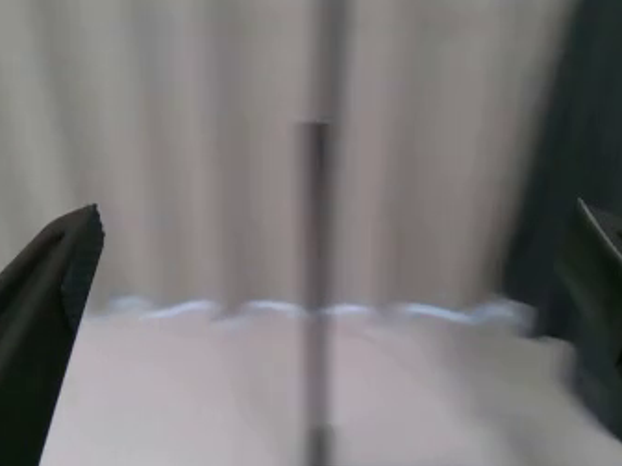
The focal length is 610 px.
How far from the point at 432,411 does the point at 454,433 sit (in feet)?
0.233

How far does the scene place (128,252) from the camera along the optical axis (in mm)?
1581

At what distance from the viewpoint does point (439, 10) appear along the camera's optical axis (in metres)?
1.280

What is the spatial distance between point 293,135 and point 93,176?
1.649ft

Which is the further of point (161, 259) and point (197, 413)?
point (161, 259)

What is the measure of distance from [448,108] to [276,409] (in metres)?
0.784

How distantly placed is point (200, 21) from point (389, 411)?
3.126 feet

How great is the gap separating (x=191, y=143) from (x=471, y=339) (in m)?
0.858

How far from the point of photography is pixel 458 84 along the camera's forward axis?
1360 mm

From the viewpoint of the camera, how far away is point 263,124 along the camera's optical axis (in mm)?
1417

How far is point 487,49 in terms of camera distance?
1317 mm

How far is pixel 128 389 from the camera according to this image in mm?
1364

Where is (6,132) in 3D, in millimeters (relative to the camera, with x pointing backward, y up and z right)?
(-1385, 239, -722)

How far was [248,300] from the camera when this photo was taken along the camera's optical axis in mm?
1633

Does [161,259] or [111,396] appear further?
[161,259]

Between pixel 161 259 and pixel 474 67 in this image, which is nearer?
pixel 474 67

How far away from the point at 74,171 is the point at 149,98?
26.6cm

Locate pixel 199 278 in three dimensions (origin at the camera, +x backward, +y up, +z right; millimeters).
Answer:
(-1622, -124, -305)

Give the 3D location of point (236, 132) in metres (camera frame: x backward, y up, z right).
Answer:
(-1.421, 0.238, -0.178)

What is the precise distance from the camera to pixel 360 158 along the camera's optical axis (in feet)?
4.753

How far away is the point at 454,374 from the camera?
1.440 m
